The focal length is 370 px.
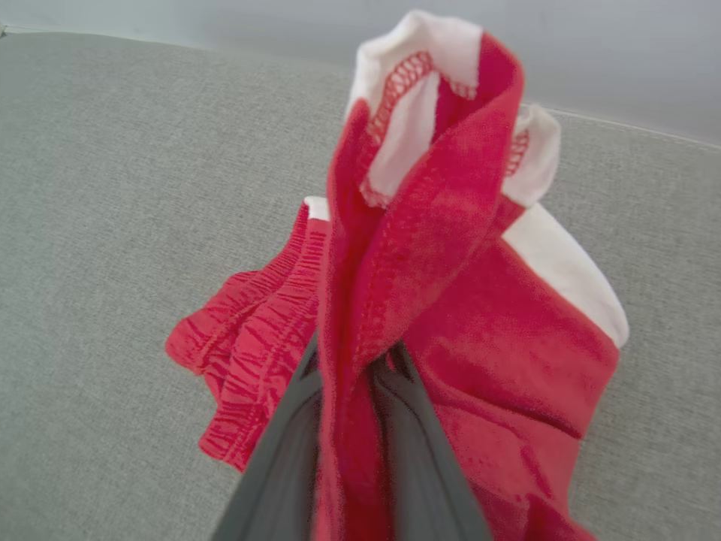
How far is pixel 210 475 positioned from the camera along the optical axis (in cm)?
19.0

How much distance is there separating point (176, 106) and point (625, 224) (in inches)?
11.75

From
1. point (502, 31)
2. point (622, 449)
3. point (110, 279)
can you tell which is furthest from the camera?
point (502, 31)

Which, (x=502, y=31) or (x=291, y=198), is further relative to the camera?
(x=502, y=31)

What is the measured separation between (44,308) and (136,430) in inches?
4.49

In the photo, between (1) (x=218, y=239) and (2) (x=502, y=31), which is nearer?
(1) (x=218, y=239)

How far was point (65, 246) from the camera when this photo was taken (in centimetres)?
25.0

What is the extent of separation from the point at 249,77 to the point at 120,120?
10.4cm

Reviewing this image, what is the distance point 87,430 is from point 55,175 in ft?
0.621

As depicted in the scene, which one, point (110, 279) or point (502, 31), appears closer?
point (110, 279)

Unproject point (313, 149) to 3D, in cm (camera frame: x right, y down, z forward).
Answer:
(-3.0, -7.6, 23.4)

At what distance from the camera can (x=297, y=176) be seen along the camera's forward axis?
8.98 inches

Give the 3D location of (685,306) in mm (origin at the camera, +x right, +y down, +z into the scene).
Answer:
(160, 18, 178)

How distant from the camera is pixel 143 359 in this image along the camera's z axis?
0.697 feet

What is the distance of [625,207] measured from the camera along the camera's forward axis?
196 millimetres

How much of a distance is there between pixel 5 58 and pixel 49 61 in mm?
69

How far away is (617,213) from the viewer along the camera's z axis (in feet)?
0.643

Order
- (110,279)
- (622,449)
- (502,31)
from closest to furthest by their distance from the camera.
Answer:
(622,449) → (110,279) → (502,31)

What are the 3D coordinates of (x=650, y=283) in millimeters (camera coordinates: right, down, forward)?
(146, 7, 183)

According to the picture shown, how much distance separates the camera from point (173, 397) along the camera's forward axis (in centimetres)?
20.3

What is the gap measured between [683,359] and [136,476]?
288 mm

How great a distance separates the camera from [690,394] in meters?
0.168

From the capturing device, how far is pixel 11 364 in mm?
240
